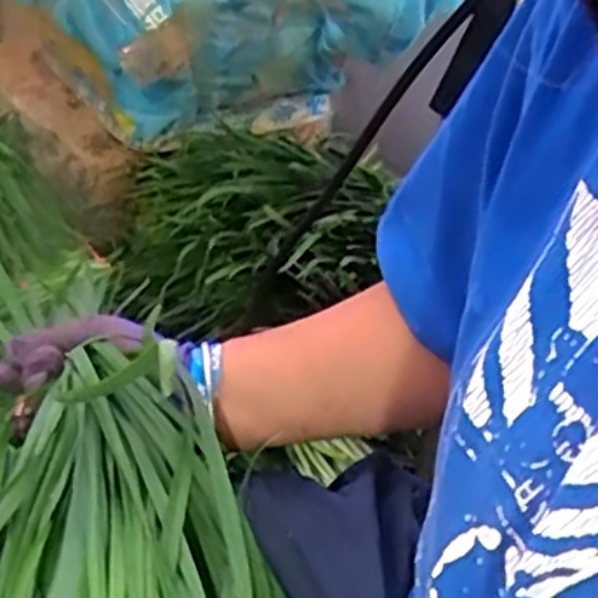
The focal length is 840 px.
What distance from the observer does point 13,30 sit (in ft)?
3.341

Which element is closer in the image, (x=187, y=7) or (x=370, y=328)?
(x=370, y=328)

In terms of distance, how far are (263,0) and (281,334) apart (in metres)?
0.626

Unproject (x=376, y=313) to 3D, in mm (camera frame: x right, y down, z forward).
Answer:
(42, 8, 474)

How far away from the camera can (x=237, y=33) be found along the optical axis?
99.5cm

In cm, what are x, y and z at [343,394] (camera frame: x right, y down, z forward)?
(2.4, 5.2, 46.3)

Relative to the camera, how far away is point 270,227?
35.20 inches

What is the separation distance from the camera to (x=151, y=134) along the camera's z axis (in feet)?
3.273

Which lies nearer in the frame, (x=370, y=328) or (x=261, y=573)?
(x=261, y=573)

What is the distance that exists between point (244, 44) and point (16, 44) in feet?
0.930

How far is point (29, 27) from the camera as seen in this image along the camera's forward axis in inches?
40.30

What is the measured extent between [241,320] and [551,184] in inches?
24.98

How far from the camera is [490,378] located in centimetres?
26.8

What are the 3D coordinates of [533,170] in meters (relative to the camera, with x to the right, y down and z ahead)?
(0.076, -0.042, 0.282)

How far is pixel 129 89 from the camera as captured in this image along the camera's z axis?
0.954 m

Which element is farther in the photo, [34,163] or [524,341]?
[34,163]

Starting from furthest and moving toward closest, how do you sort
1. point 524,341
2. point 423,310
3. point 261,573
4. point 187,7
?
1. point 187,7
2. point 423,310
3. point 261,573
4. point 524,341

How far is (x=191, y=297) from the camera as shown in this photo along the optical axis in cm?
95.0

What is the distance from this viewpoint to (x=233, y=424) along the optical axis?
451mm

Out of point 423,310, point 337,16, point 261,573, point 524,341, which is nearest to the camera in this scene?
point 524,341

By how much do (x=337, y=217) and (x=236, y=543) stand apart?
0.610 meters

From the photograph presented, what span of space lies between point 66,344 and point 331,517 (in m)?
0.177

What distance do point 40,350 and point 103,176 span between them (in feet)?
2.001
